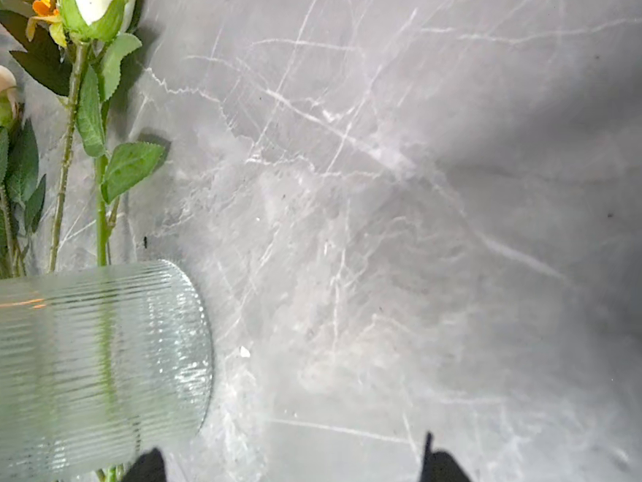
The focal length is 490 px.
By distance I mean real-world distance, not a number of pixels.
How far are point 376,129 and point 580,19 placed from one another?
6.3cm

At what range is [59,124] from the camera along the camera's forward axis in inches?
14.50

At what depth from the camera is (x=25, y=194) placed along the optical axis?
1.348 feet

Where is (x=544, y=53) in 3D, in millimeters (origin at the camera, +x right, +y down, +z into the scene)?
(56, -45, 125)

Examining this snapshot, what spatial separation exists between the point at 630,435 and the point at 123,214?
26.2cm

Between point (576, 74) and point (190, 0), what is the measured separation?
18.8 centimetres

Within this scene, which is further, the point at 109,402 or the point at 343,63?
the point at 109,402

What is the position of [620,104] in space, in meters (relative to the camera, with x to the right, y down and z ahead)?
(0.068, -0.030, 0.115)

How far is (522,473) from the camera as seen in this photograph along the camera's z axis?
13.3cm

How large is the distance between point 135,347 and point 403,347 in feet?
0.39

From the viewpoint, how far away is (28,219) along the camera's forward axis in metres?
0.41

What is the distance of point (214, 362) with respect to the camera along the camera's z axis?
0.740ft

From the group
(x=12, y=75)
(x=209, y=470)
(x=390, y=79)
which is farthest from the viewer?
(x=12, y=75)

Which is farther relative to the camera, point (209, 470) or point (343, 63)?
point (209, 470)

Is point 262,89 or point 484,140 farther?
point 262,89

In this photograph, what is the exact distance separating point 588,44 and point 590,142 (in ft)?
0.07

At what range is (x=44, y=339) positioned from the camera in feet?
0.63

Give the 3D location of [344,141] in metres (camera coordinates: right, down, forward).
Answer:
(0.008, -0.033, 0.170)

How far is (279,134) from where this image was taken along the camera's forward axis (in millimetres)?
193

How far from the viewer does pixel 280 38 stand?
0.19 m

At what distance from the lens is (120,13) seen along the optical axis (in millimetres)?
257

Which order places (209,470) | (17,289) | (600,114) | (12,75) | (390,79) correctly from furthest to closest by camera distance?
(12,75) > (209,470) > (17,289) > (390,79) > (600,114)

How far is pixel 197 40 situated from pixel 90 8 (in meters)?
0.07
